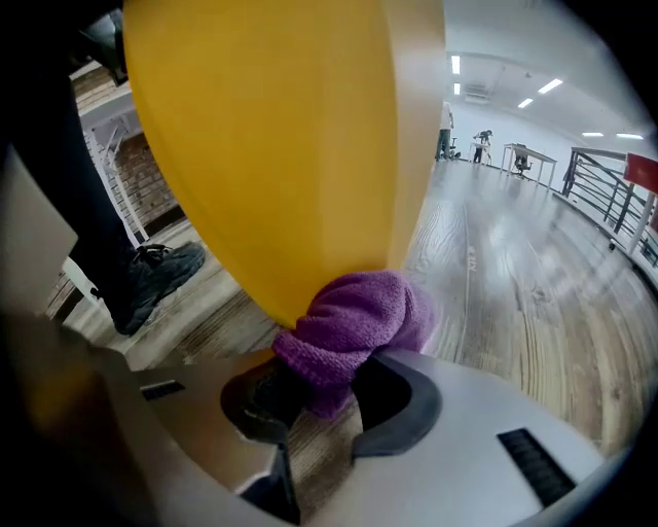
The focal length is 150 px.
What's the distance from my viewpoint to the spot at (454,338)?
Answer:
0.139 m
What's the distance from my viewpoint to the cloth located at (355,324)?
Answer:
0.075 m
What's the distance from my viewpoint to the spot at (352,355)?
Answer:
0.065 m
